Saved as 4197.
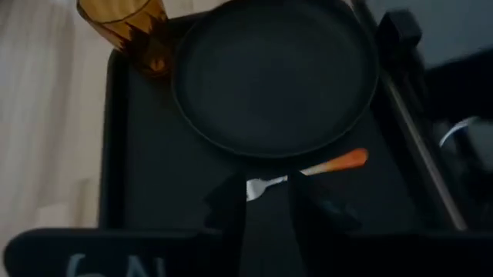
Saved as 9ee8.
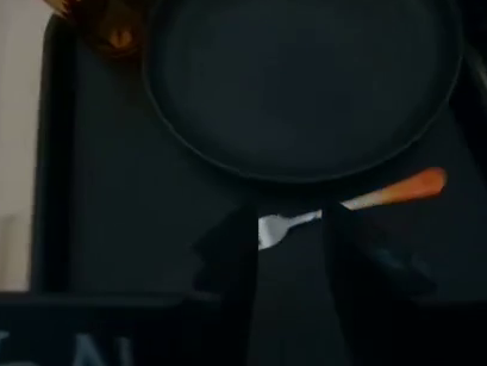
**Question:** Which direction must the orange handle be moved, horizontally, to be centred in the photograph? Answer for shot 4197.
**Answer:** Left

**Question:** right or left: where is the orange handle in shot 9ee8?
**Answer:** Right

